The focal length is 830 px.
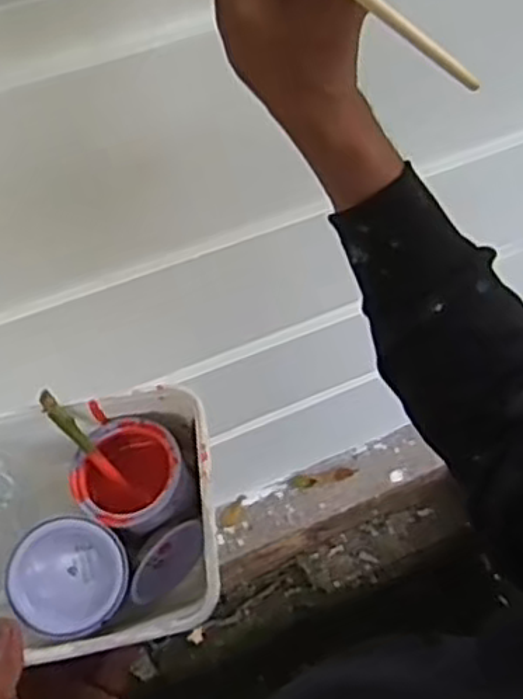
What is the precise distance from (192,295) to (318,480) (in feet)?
2.995

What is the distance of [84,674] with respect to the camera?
0.471 metres

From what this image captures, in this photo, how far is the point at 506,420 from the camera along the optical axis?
0.440 meters

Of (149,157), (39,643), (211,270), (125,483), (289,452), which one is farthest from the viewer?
(289,452)

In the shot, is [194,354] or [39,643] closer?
[39,643]

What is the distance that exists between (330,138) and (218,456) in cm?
124.0

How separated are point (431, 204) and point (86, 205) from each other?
1.428 feet

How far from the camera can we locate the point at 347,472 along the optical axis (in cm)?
171.4

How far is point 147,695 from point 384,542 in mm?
585

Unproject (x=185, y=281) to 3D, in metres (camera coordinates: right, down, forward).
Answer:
(-0.079, -0.072, 0.882)

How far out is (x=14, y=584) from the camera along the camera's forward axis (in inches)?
16.24

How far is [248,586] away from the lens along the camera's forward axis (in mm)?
1799

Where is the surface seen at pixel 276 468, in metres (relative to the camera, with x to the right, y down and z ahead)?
(0.033, 0.242, 1.704)

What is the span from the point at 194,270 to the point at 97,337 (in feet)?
0.423

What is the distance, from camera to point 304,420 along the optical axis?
1.706m

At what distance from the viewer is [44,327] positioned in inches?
35.28

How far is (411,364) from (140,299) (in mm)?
471

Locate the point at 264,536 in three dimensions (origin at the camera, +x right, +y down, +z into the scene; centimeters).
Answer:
(0.8, 38.2, 170.5)

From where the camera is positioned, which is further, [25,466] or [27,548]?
[25,466]

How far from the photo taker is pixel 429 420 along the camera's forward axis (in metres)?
0.482

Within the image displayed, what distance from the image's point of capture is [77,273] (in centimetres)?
86.5

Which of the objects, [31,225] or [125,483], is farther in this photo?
[31,225]

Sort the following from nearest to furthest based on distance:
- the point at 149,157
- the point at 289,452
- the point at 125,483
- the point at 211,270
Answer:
the point at 125,483
the point at 149,157
the point at 211,270
the point at 289,452
